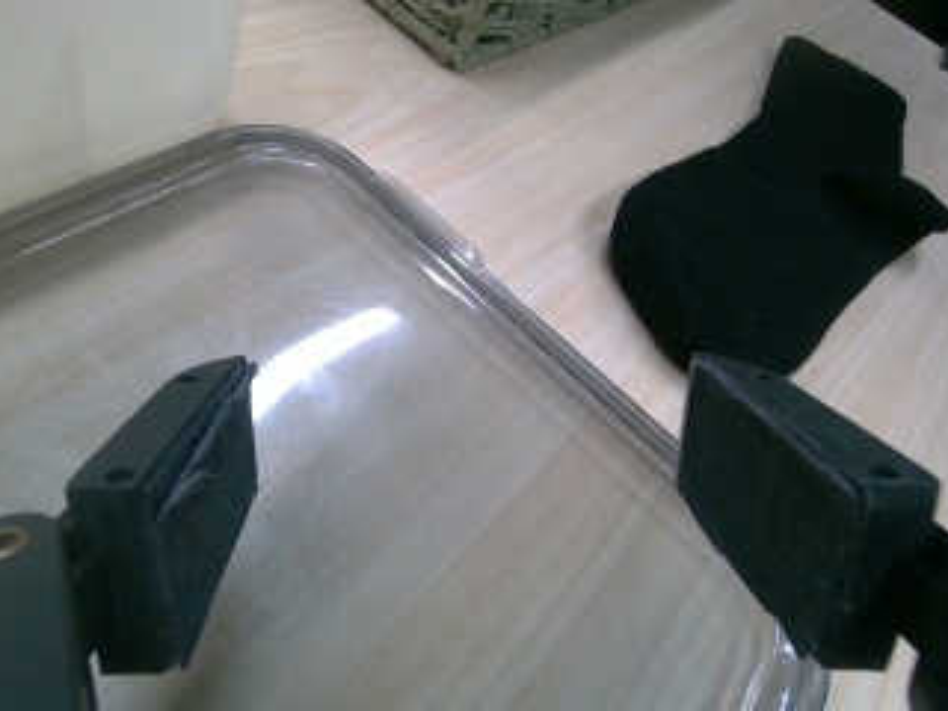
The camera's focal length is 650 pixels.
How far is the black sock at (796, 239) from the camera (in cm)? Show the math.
True span ≈ 7.8 cm
Edge pixels: (710, 149), (852, 297)
Span in pixels = √((852 - 710)² + (297 - 149)²) = 205 px
Distance from the camera = focal length × true span / span in pixels = 650 × 7.8 / 205 = 24.7 cm
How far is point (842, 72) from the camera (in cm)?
32.5
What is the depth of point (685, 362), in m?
0.193
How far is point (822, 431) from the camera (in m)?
0.075
